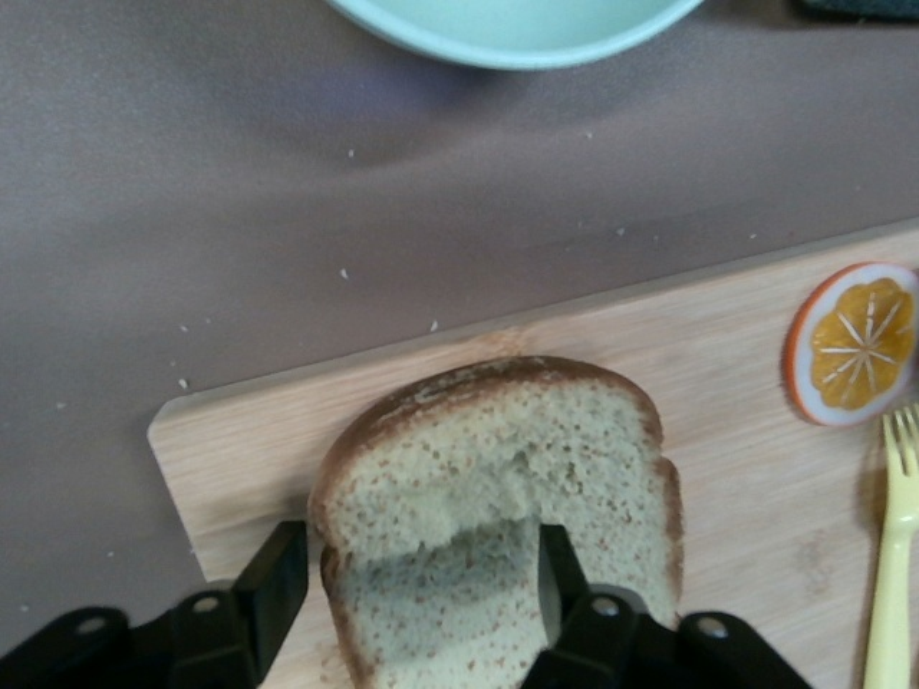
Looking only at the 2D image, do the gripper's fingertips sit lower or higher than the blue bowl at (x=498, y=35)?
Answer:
Lower
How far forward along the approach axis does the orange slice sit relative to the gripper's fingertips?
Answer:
2.9 cm
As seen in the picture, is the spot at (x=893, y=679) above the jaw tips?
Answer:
No
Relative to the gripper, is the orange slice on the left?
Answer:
No
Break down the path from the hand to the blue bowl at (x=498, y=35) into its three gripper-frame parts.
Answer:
Right by 1.8 cm; up by 13.1 cm; back by 3.1 cm
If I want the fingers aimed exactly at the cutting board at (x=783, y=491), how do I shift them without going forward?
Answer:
Right by 13.0 cm; up by 0.2 cm
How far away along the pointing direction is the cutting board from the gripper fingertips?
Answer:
3.9 cm
